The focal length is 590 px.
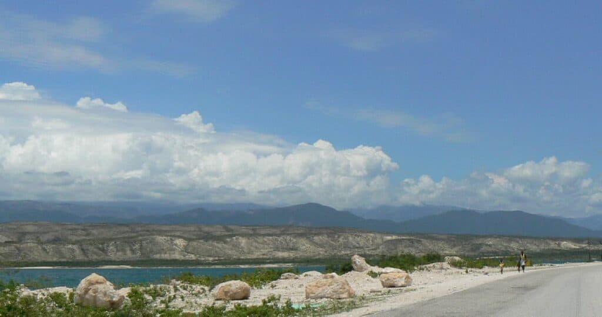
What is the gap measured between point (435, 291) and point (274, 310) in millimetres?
12091

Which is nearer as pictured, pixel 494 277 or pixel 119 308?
pixel 119 308

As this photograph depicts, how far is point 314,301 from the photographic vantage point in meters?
26.6

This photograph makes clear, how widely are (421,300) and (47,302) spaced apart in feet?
51.2

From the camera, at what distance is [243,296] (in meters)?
30.2

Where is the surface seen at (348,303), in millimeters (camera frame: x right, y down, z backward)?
(2049, 6171, -25422)

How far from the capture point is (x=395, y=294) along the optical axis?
2983 centimetres

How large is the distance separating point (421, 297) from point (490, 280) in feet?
51.2

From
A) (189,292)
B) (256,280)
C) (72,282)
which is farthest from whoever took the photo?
(72,282)

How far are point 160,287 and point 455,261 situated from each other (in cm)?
3685

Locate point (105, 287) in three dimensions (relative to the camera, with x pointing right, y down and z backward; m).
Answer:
(-8.30, 5.48, -25.23)

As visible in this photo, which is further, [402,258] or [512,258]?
[512,258]

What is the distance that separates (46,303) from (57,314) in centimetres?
409

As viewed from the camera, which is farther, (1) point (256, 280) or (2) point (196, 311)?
(1) point (256, 280)

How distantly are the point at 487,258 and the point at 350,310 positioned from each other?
56.7 m

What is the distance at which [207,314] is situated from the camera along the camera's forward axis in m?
20.5

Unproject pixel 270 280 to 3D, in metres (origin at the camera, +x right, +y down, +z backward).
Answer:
(-2.35, 9.23, -45.19)

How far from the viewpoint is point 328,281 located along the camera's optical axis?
28031 mm

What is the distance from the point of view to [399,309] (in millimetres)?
21391

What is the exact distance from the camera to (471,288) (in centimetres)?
3206

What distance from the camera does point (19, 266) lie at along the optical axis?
2441cm

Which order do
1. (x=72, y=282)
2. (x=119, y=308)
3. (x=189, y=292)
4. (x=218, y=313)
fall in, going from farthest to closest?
(x=72, y=282) > (x=189, y=292) > (x=119, y=308) > (x=218, y=313)

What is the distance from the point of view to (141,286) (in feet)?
101
